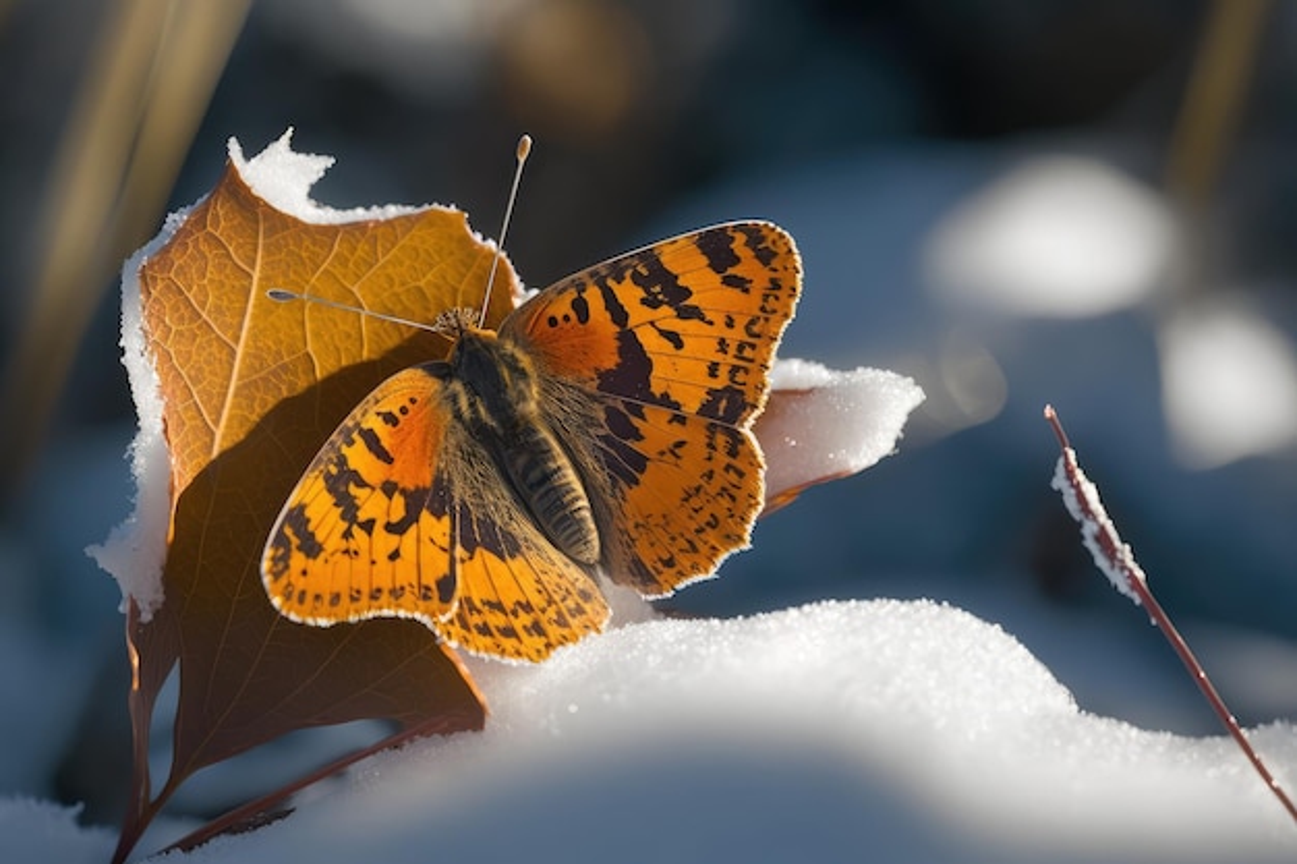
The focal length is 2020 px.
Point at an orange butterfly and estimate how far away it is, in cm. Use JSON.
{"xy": [552, 454], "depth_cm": 17.5}
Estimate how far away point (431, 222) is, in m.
0.15
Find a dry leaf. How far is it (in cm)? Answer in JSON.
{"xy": [264, 450], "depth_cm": 15.1}
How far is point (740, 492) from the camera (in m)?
0.16
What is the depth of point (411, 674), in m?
0.15
